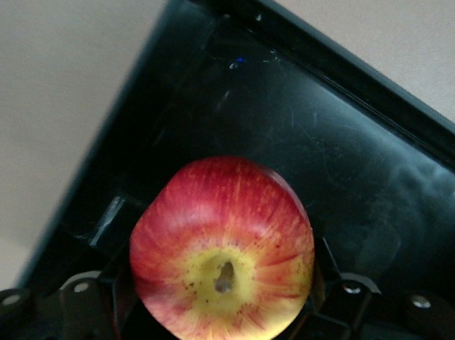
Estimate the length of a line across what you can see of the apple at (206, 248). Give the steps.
Actual span ≈ 6.9 cm
Endpoints: (130, 248), (314, 248)
Span in the image = 314 − 130 = 184 px
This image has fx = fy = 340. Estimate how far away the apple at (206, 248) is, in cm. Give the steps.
Distance = focal length × actual span / span in the image = 340 × 6.9 / 184 = 12.8 cm
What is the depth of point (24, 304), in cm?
10.3
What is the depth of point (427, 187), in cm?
26.7
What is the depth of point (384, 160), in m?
0.262
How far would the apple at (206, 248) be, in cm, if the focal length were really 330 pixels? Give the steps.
Distance = focal length × actual span / span in the image = 330 × 6.9 / 184 = 12.4 cm
